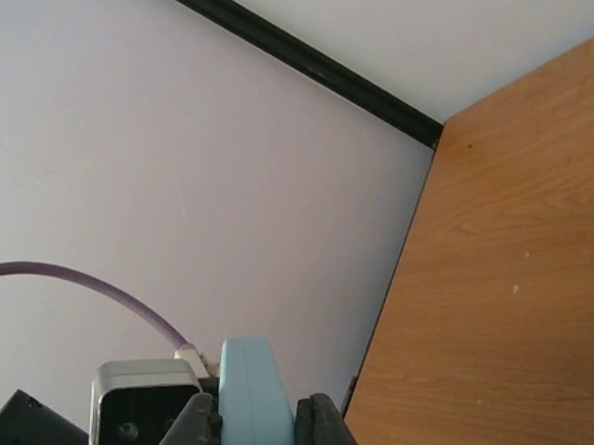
By my estimate, the surface at (451, 329) is fifty-five centimetres from the camera.
By my estimate, the surface at (525, 141) is sixty centimetres from the camera.
By my estimate, the surface at (25, 109) is sixty-four centimetres from the camera.
By my estimate, the surface at (170, 7) is seventy-four centimetres from the camera.
By my estimate, the surface at (447, 199) is sixty-nine centimetres from the camera.
By my estimate, the surface at (142, 333) is sixty-five centimetres from the camera.
In camera coordinates, the surface at (33, 204) has a depth of sixty-three centimetres.
In the real scene, the surface at (142, 333) and the surface at (451, 329) are separated by thirty-six centimetres, point to point.
